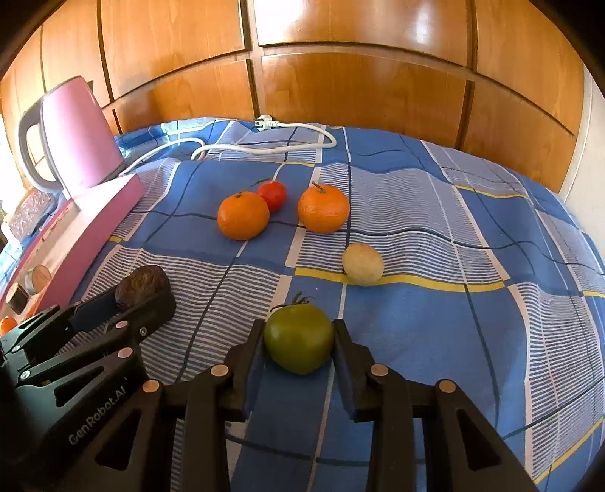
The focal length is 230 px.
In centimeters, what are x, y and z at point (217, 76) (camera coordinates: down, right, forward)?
(-34.5, -14.7, 30.7)

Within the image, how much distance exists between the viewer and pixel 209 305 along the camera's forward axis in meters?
0.137

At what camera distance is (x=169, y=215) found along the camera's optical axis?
205 millimetres

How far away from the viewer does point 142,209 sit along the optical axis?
0.220 m

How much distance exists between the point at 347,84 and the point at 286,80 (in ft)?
0.344

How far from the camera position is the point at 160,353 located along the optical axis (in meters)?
0.113

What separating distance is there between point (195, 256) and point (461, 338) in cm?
19.2

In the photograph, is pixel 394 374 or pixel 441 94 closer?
pixel 394 374

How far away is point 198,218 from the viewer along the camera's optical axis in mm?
196

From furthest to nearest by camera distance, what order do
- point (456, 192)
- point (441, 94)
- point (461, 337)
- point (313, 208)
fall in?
point (441, 94), point (456, 192), point (313, 208), point (461, 337)

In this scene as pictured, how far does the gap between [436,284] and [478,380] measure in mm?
71

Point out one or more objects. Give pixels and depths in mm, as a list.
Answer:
- green tomato (298, 338): 97 mm
- pale yellowish fruit (362, 263): 134 mm
- red tomato (272, 194): 189 mm

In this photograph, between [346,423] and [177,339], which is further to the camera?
[177,339]

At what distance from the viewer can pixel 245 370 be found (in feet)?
0.257

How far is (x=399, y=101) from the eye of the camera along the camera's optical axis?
301mm

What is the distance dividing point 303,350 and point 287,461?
0.055 metres

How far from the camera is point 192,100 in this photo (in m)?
0.344

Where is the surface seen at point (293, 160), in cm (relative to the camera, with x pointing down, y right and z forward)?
(-12.0, -0.4, 25.2)
